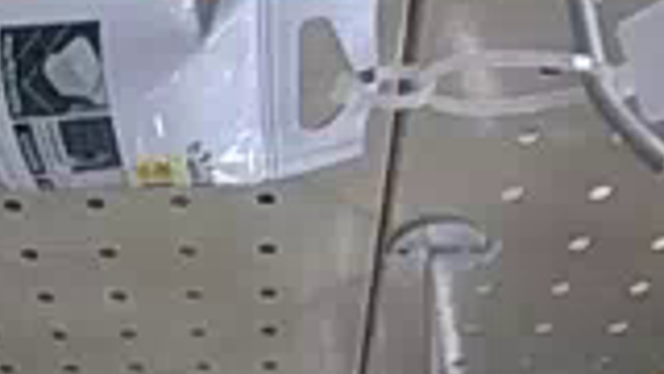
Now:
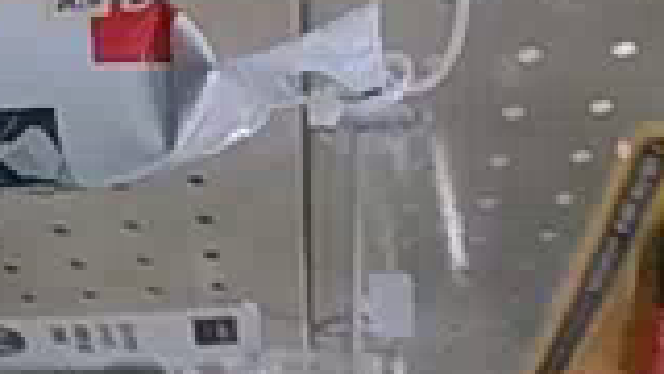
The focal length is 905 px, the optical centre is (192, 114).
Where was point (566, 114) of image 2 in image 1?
[628, 248]
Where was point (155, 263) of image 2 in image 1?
[214, 371]
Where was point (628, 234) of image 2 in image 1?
out of view
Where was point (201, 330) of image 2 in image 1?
out of view
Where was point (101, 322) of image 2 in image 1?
out of view
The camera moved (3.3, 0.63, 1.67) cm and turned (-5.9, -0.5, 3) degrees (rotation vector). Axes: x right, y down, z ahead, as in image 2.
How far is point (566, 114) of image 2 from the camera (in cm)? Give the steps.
In image 1: (628, 248)
Lens distortion: small
Corrected for the turn = (628, 248) rotated by (5.9, 0.5, -3) degrees = (638, 131)
Shift in x = 638 - 566 = 72 px
Pixels from centre = 638 - 192 = 446 px
Depth = (focal length * move right - pixels from centre * move ahead) / shift = (905 * 3.3 - 446 * 1.67) / 72 = (2986.5 - 744.82) / 72 = 2241.68 / 72 = 31.1 cm
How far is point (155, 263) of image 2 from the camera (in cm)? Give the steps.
In image 1: (214, 371)
Lens distortion: small
Corrected for the turn = (214, 371) rotated by (5.9, 0.5, -3) degrees = (232, 271)
Shift in x = 232 - 155 = 77 px
Pixels from centre = 232 - 192 = 40 px
Depth = (focal length * move right - pixels from centre * move ahead) / shift = (905 * 3.3 - 40 * 1.67) / 77 = (2986.5 - 66.8) / 77 = 2919.7 / 77 = 37.9 cm
